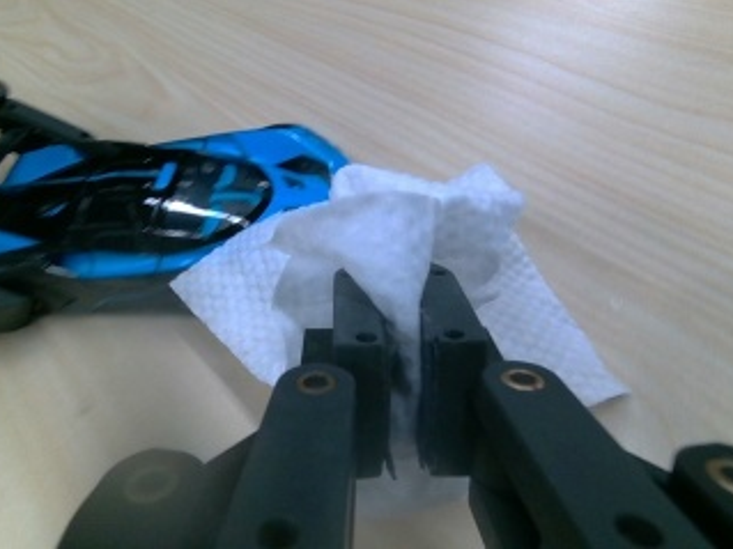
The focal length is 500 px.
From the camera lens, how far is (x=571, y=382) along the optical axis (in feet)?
0.365

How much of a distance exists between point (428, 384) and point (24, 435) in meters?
0.139

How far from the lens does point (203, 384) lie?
149 millimetres

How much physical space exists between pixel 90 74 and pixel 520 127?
23.5 centimetres

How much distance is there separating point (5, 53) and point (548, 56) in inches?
12.81

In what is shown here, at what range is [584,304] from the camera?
0.147 metres

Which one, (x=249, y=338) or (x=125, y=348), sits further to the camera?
(x=125, y=348)

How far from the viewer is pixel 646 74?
0.659ft

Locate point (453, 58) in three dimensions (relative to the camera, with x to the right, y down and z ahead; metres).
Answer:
(0.039, -0.098, 0.226)

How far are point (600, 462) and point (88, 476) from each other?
0.454ft

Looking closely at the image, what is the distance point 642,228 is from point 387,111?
4.28 inches

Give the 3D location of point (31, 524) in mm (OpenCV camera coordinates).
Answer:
(-92, 69, 132)

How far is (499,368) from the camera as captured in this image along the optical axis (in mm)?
70

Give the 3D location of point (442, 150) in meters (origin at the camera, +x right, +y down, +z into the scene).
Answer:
(0.029, -0.048, 0.193)

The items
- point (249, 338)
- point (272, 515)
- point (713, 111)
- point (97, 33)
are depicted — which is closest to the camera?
point (272, 515)

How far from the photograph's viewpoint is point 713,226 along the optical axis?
0.156 metres

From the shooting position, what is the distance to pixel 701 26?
21.3 cm

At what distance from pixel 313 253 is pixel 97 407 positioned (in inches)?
4.03

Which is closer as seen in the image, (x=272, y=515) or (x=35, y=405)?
(x=272, y=515)

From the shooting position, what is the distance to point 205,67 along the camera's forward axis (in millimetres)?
256

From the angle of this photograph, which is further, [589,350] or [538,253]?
[538,253]

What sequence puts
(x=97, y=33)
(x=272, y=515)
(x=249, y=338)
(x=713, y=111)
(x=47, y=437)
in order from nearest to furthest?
1. (x=272, y=515)
2. (x=249, y=338)
3. (x=47, y=437)
4. (x=713, y=111)
5. (x=97, y=33)

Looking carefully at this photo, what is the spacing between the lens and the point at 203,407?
145 mm
